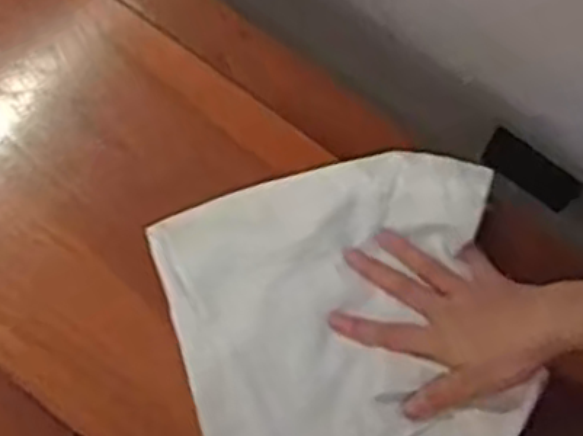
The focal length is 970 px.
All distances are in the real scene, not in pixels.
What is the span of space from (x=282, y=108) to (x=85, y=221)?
0.174 m

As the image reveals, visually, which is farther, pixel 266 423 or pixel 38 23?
pixel 38 23

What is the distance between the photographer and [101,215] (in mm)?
730

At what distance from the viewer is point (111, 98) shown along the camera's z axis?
753mm

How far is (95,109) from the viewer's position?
0.751 meters

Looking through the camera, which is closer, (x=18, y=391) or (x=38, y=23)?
(x=18, y=391)

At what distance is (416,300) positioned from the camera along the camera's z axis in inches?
27.36

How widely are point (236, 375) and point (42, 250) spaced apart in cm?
17.3

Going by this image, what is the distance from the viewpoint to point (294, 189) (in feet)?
2.324

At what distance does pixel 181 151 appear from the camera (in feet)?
2.447

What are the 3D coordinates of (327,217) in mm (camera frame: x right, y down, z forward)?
(26, -1, 709)

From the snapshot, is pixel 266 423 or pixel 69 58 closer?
pixel 266 423

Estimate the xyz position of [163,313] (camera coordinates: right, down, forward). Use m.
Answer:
(-0.094, 0.070, 0.711)

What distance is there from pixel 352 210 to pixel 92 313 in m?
0.205

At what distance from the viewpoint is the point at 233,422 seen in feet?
2.253

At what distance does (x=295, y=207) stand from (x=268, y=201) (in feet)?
0.068

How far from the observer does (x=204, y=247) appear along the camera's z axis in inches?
27.90

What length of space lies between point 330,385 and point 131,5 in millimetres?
335

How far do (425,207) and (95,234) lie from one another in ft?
0.808

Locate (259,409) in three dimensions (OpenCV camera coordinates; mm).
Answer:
(-23, 136, 691)

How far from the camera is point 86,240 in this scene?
2.378ft
